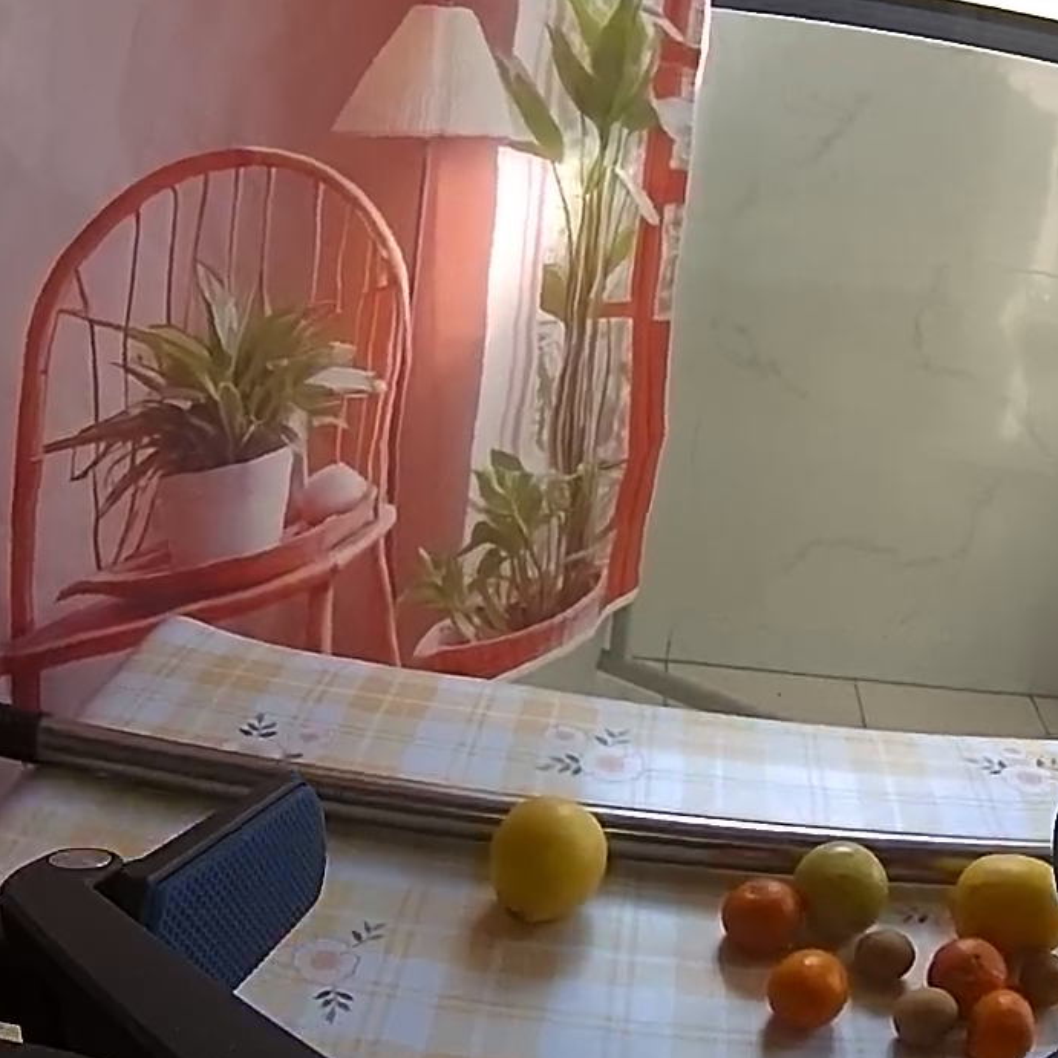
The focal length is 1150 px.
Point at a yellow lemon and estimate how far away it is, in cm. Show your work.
Pixel: (550, 841)
Edges: (548, 796), (548, 920)
Size in the image = 920 - 796 = 124 px
Actual size ≈ 6.0 cm
Depth = focal length * actual size / size in the image = 1150 * 6.0 / 124 = 55.6 cm
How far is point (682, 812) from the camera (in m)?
0.64
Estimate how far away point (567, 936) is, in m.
0.52
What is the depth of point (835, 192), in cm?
153.6
